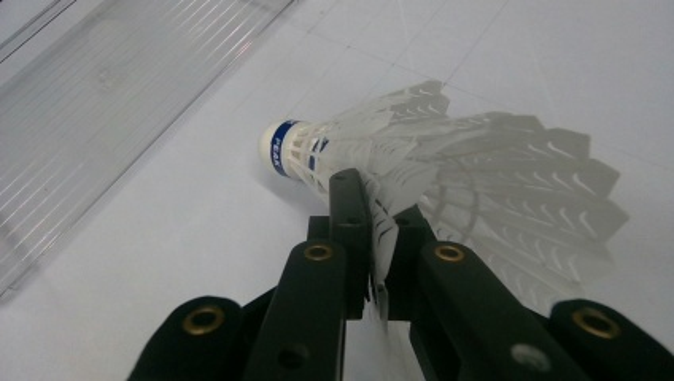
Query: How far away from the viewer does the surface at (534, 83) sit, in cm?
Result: Roughly 16.1 cm from the viewpoint.
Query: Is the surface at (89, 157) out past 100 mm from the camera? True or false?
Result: True.
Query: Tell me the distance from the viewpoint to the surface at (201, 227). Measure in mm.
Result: 164 mm from the camera.
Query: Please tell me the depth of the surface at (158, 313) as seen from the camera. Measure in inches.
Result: 5.9 in or so.
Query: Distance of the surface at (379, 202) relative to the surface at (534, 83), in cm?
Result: Best guess: 11.8 cm.
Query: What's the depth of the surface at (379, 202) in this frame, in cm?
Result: Estimated at 9.4 cm.
